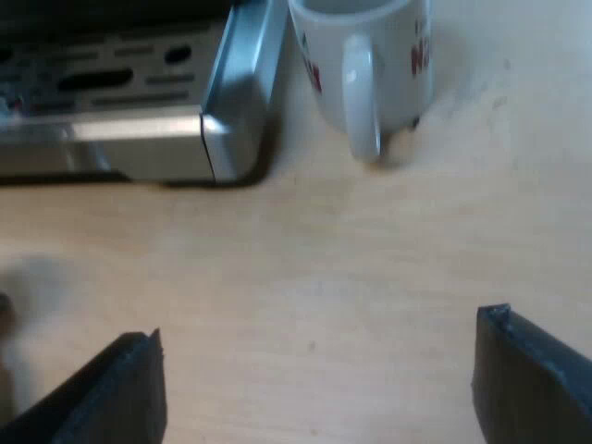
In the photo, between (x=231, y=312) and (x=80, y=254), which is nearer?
(x=231, y=312)

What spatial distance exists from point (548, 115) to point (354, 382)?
0.206 m

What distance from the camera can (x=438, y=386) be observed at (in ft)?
0.895

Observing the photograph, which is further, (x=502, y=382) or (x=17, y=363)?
(x=17, y=363)

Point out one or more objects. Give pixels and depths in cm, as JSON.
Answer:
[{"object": "white mug", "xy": [365, 65], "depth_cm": 29.5}]

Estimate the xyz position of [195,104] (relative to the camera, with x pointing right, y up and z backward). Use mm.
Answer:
(-65, 77, -341)

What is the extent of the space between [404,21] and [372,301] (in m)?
0.152

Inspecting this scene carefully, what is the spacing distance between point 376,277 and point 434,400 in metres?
0.073

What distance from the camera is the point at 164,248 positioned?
0.356 metres

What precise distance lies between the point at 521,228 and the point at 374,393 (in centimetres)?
12.2

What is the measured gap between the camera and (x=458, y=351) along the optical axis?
280 mm

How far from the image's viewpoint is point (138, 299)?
0.339 metres

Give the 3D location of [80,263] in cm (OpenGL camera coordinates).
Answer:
(-14.4, -2.0, -36.4)

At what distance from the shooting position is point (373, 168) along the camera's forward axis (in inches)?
14.08

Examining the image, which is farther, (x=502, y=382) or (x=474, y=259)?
(x=474, y=259)

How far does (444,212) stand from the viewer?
0.328m

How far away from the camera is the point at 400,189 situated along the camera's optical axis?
0.344 m

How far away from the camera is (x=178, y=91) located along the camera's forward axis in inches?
13.83
